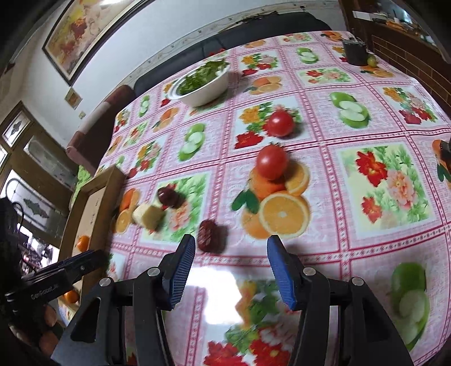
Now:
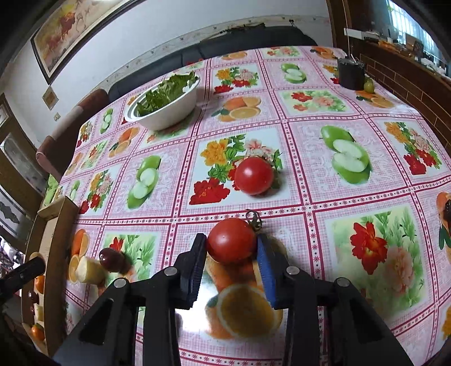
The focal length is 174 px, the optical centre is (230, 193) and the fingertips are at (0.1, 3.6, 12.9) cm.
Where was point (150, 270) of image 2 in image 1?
[202, 197]
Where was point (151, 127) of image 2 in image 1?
[191, 105]
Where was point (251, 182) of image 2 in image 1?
[279, 126]
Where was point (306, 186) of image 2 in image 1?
[319, 130]
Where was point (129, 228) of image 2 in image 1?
[182, 174]
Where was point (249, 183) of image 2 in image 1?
[278, 127]
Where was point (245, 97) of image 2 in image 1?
[269, 76]
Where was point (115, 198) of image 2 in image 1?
[166, 158]
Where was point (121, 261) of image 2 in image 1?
[176, 197]
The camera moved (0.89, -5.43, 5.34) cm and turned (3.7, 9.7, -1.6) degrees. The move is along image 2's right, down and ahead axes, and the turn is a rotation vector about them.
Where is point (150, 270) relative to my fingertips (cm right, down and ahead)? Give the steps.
Match in image 1: (202, 197)
Lens distortion: too large to triangulate
Depth by eye ≈ 13.7 cm
Right of the camera ≈ -7.4 cm
Down from the camera ≈ 7.1 cm
From the fingertips = (right, down, depth) - fingertips = (-7.4, 7.1, 13.7) - (0.1, 3.6, 12.9) = (-7.5, 3.5, 0.8) cm
If I closed now, would that point be between the fingertips? no
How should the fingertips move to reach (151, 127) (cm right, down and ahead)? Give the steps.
Match in image 1: (191, 105)
Lens distortion: too large to triangulate
Depth by eye ≈ 25.8 cm
Right of the camera ≈ -13.4 cm
Down from the camera ≈ -11.2 cm
From the fingertips = (right, down, depth) - fingertips = (-13.4, -11.2, 25.8) - (0.1, 3.6, 12.9) = (-13.5, -14.8, 12.9) cm
If I closed now, would that point be between the fingertips? no
